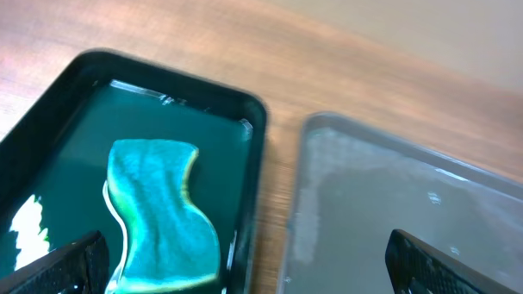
Measured from the camera, the grey tray at (x=402, y=205) is 12.0 inches away.
In the left-right direction, the grey tray at (x=402, y=205) is displaced from the claw by 6.7 inches to the right.
Horizontally, the teal sponge at (x=158, y=209) is offset from the gripper to the left.
The distance between the lens and the teal sponge at (x=158, y=209) is 8.0 inches.
